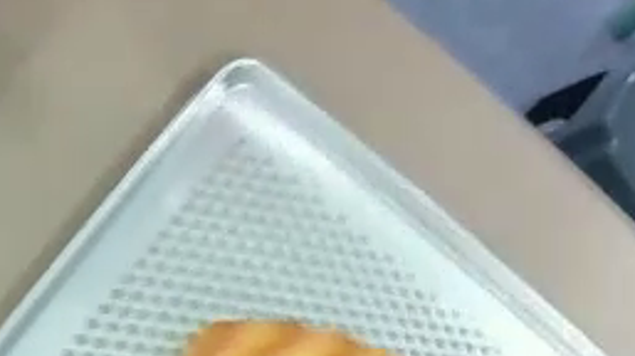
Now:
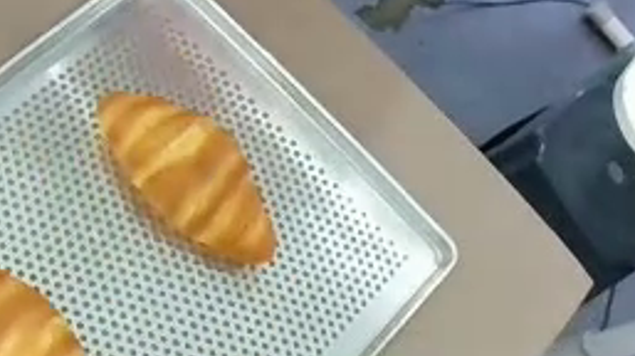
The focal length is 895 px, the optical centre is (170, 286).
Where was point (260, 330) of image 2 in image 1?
out of view
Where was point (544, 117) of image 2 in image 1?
[606, 95]
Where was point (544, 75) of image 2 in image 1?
[563, 20]
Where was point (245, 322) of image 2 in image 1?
out of view
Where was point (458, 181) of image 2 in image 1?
out of view
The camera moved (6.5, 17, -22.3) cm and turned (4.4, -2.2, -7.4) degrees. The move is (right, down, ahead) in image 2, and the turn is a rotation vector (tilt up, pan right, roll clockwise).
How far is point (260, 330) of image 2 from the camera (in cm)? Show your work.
In image 1: out of view, so can't triangulate
Estimated depth ~ 57.2 cm
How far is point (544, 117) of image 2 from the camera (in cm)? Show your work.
In image 1: (606, 95)
Lens distortion: too large to triangulate
Estimated depth ~ 128.1 cm
